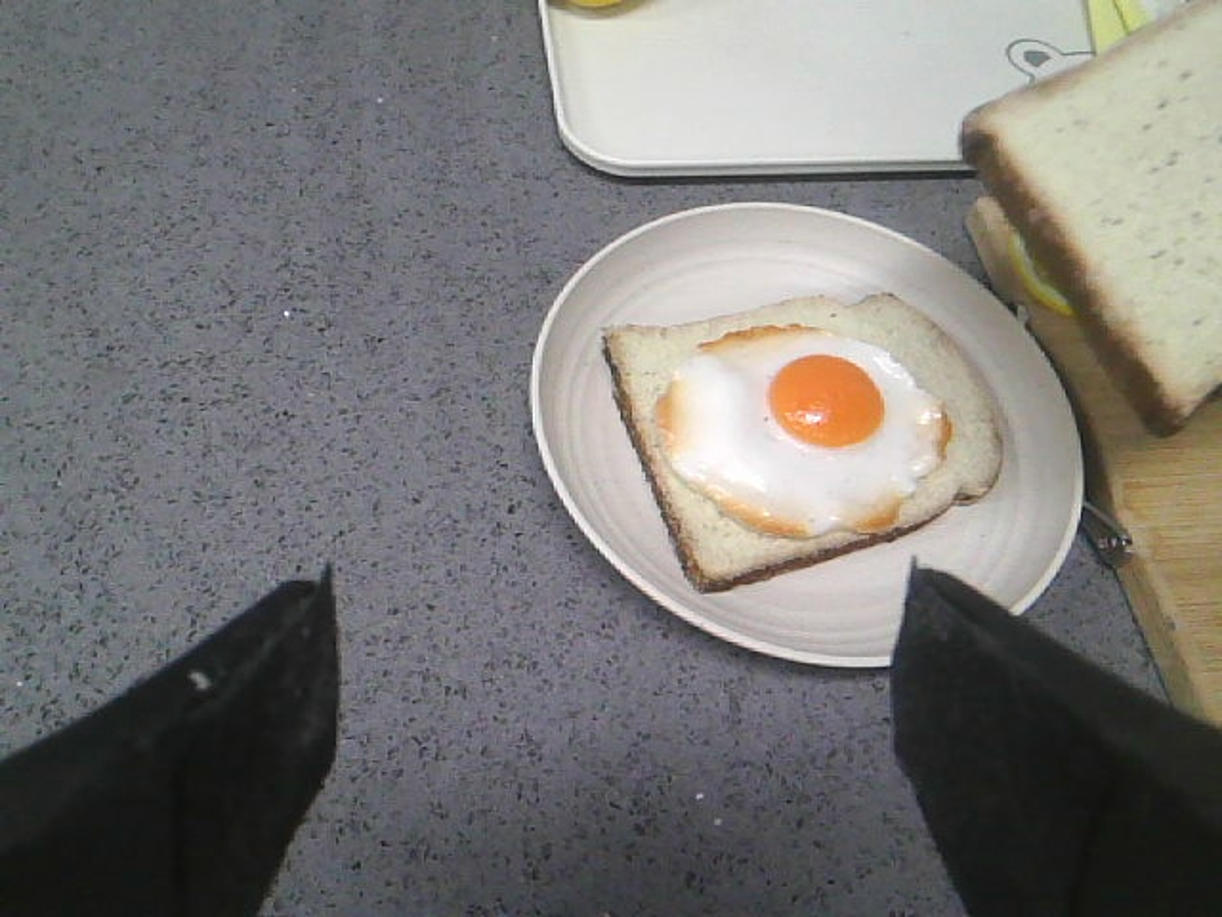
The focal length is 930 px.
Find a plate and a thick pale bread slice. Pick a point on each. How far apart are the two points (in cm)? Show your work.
Plate: pixel (722, 258), depth ≈ 39.5 cm
Thick pale bread slice: pixel (722, 554), depth ≈ 30.9 cm
Offset across the image ≈ 11.3 cm
Depth offset = 39.5 - 30.9 = 8.6 cm
Distance = sqrt(offset across the image^2 + depth offset^2) = sqrt(11.3^2 + 8.6^2) = 14.2 cm
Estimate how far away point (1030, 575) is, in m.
0.316
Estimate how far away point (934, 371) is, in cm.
35.9
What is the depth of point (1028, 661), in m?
0.082
